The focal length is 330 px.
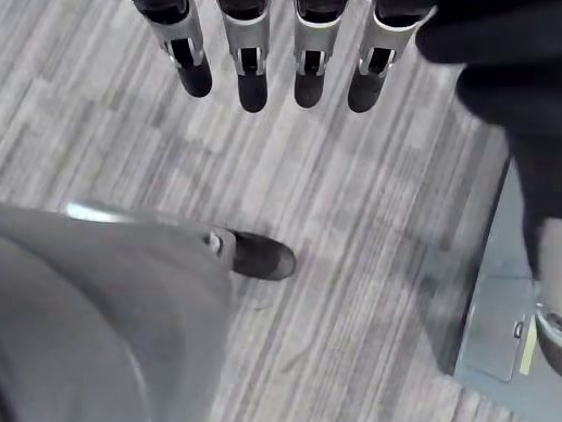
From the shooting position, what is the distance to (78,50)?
1.879ft

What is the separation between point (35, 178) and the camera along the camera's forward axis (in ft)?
1.718

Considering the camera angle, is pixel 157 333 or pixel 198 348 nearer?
pixel 157 333

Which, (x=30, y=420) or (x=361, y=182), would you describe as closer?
(x=30, y=420)

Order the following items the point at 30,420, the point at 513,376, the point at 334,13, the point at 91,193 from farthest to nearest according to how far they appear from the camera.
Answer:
the point at 91,193, the point at 513,376, the point at 334,13, the point at 30,420

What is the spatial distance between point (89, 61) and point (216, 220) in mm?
349

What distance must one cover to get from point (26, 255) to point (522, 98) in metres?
0.126

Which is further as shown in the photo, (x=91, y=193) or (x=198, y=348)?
(x=91, y=193)

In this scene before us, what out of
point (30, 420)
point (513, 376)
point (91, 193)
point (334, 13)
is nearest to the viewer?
point (30, 420)

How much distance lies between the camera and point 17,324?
0.212 feet

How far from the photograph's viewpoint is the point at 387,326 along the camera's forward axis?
0.566 m

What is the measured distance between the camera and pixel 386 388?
1.794 feet

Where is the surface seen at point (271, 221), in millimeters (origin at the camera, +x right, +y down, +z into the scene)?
(-16, 17, 570)

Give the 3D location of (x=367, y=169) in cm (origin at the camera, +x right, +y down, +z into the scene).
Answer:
(15.9, -7.6, 61.4)

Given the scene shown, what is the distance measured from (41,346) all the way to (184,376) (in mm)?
66

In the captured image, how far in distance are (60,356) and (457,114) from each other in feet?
2.414

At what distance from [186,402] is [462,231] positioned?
0.622 m

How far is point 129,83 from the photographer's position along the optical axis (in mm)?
576

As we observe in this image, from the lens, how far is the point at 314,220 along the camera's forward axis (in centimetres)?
58.2

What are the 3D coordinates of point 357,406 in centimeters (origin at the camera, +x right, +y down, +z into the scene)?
(12.9, 32.6, 53.4)

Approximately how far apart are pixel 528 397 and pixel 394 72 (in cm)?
56.1

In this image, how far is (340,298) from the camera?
1.849 ft

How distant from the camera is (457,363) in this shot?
0.531 m
